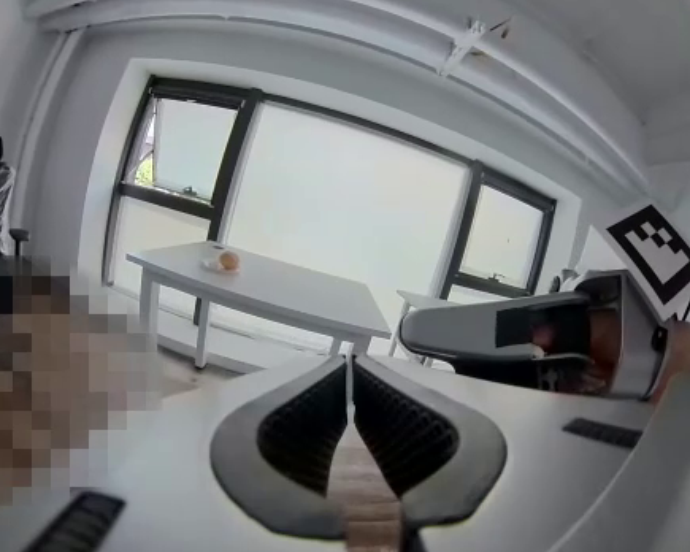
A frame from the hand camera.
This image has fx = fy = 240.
What depth would a depth sensor at the camera report for the surface at <186, 161> in centimetres? Round it. Just the number. -> 154
How far back from the lens is the surface at <213, 319> in centimetres? Round it. Just the number. -> 172
is the surface at <219, 186> behind the surface at <151, 181> depth-wise
(Y/N) -> N
In this picture, how far from the camera is the surface at <362, 162> in centimetres? Round it. Just the number. -> 151
Estimate depth: the surface at <318, 134>. (in centimetres) Round it. Just the number. -> 144
Distance of the surface at <170, 168> from the lens in centimetres? Round it. Just the number. -> 157
